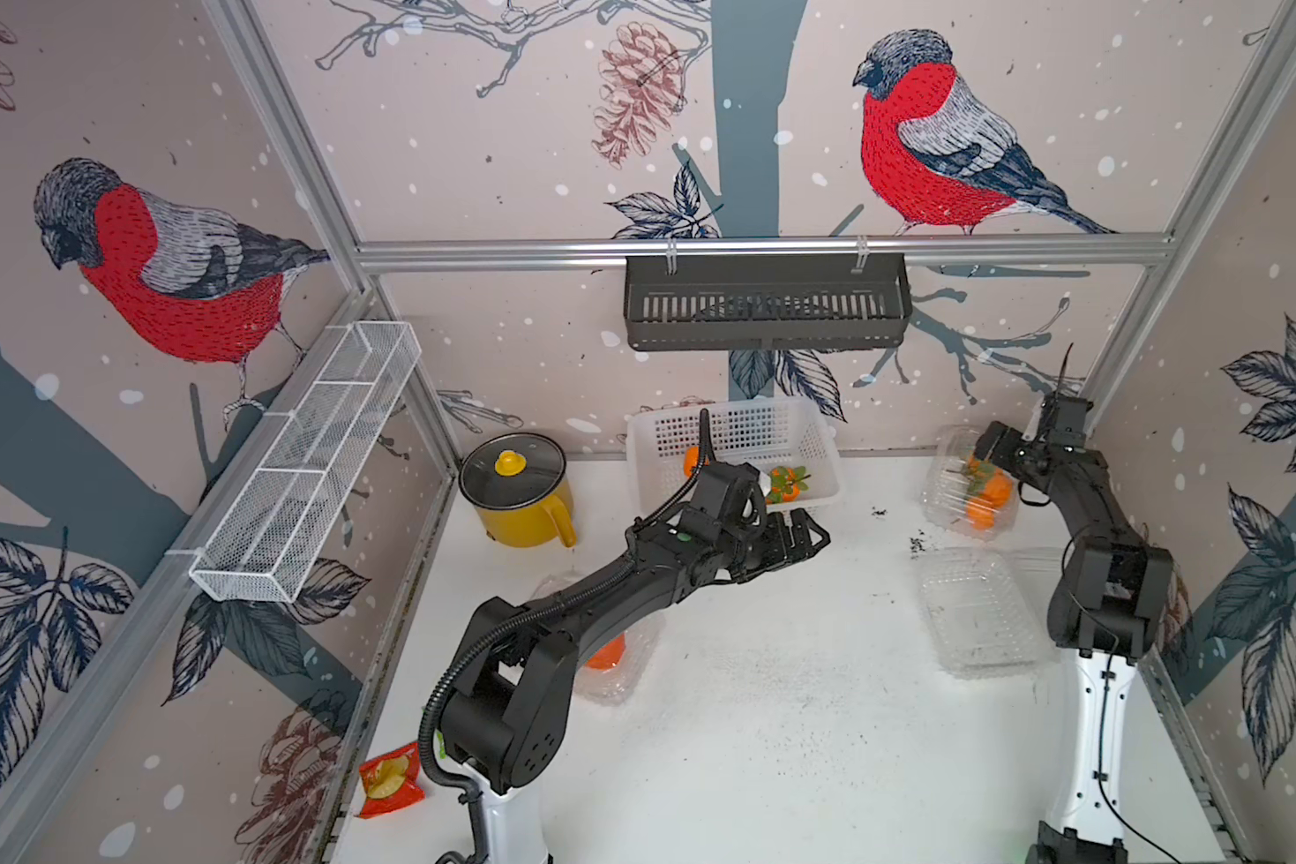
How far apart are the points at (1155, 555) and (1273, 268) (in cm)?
39.9
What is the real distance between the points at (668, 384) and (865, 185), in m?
0.46
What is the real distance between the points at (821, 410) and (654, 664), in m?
0.56
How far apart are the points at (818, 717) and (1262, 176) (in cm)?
93.0
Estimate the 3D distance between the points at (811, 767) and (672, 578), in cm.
39.0
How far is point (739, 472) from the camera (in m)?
0.75
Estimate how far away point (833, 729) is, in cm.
89.4
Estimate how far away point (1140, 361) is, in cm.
105.1
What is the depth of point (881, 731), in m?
0.90
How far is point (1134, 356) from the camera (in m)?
1.06
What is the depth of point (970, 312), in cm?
105.0
